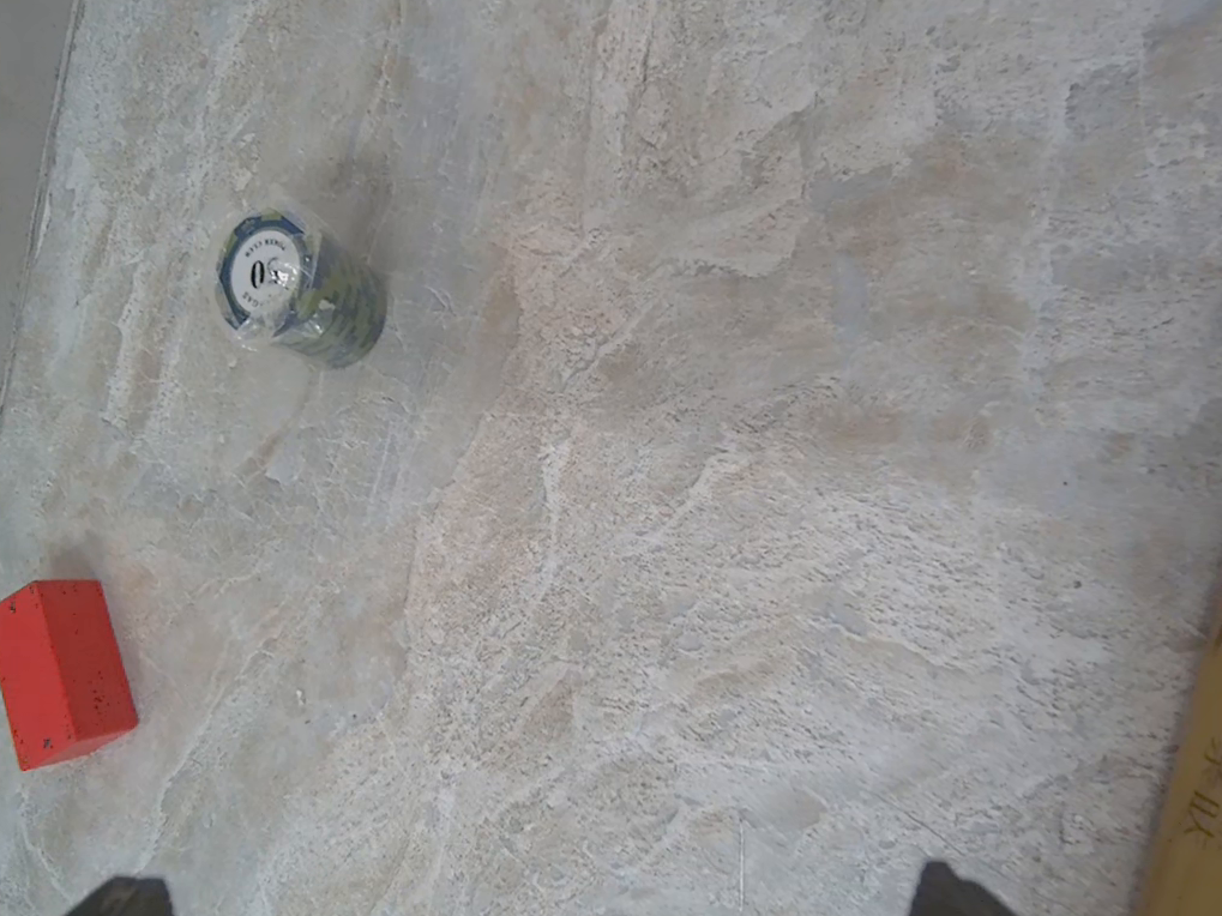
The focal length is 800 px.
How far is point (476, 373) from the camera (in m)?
0.275
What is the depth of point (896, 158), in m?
0.240
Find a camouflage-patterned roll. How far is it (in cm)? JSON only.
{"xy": [301, 299], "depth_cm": 24.8}
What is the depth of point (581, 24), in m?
0.277
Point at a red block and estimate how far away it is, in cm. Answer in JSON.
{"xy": [61, 673], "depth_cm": 28.3}
